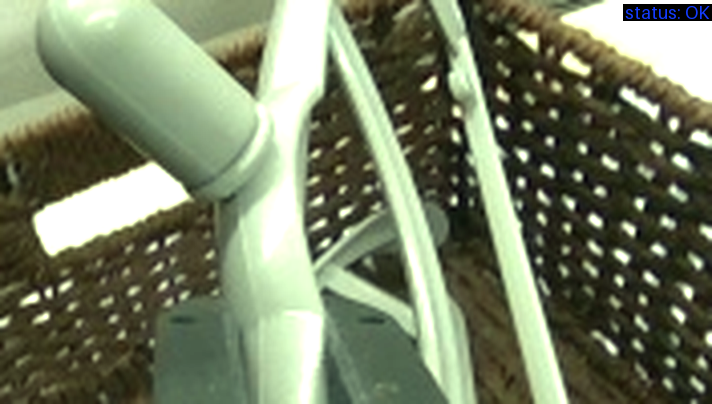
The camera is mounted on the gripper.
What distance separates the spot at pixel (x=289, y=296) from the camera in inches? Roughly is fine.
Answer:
approx. 4 inches
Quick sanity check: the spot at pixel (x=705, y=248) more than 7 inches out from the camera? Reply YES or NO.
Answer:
YES
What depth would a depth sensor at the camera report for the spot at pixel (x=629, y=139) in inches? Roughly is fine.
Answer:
approx. 11 inches
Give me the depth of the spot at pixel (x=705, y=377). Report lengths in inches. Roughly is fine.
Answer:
approx. 12 inches
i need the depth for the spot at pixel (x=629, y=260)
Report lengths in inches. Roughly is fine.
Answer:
approx. 12 inches
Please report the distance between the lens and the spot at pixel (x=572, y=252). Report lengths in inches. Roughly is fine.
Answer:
approx. 13 inches
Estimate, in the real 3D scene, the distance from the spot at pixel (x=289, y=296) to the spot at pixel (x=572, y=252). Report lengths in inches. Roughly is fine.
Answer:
approx. 10 inches
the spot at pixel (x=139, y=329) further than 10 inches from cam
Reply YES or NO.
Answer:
YES
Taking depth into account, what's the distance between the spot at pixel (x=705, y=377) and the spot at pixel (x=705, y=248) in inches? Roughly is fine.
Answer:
approx. 2 inches
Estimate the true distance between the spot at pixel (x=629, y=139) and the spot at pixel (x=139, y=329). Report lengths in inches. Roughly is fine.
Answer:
approx. 7 inches
